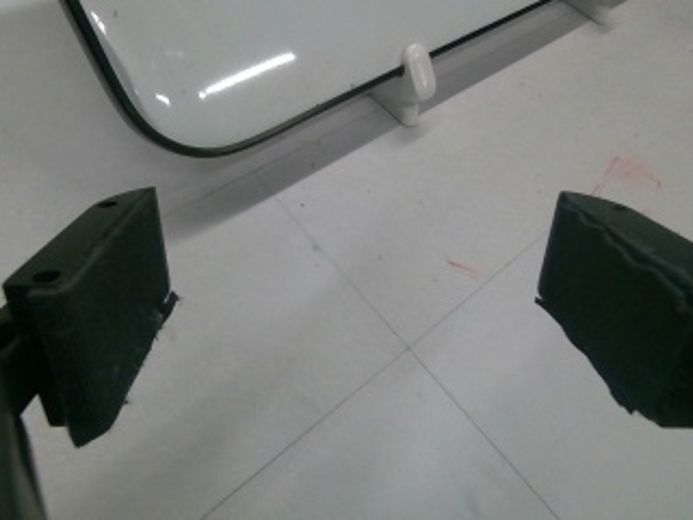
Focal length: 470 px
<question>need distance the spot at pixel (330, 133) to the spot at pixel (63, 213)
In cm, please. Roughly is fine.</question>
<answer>11</answer>
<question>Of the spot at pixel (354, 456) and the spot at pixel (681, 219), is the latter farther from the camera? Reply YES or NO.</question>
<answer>YES</answer>
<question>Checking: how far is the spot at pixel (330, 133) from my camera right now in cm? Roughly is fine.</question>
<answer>21</answer>
